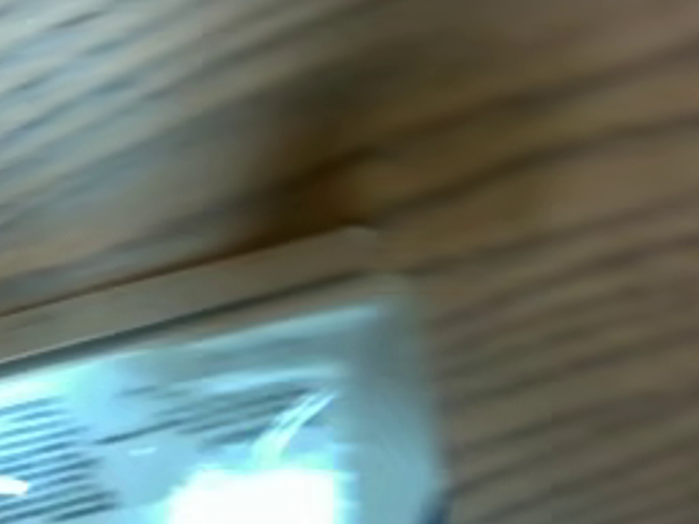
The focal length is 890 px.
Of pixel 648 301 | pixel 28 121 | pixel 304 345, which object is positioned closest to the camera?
pixel 304 345

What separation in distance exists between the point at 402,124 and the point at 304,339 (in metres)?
0.05

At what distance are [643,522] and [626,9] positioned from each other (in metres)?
0.09

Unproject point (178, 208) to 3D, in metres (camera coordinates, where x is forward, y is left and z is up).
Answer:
(0.136, 0.027, 0.008)

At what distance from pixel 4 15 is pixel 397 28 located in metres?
0.06

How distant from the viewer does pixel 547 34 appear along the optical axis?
139 millimetres

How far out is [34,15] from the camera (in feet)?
0.41

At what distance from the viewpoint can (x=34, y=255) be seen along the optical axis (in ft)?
0.44

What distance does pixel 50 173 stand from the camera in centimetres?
13.1

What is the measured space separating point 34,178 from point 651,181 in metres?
0.10

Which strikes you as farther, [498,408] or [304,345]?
[498,408]

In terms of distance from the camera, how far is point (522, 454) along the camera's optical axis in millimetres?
155

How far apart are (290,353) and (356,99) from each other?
4.9 cm

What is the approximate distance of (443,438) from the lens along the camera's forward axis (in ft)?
0.50

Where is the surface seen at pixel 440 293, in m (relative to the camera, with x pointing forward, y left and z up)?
(0.146, -0.014, -0.005)

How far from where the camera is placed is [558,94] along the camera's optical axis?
0.14 meters

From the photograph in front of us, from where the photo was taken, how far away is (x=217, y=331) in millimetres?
103

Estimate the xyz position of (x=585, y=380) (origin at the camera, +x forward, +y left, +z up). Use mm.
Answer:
(153, -38, -20)

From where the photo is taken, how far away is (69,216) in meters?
0.13

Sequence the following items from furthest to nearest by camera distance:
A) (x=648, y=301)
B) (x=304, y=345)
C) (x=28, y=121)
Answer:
1. (x=648, y=301)
2. (x=28, y=121)
3. (x=304, y=345)

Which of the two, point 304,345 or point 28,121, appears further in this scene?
point 28,121

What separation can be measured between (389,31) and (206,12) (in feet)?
0.09

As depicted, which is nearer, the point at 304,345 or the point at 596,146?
the point at 304,345
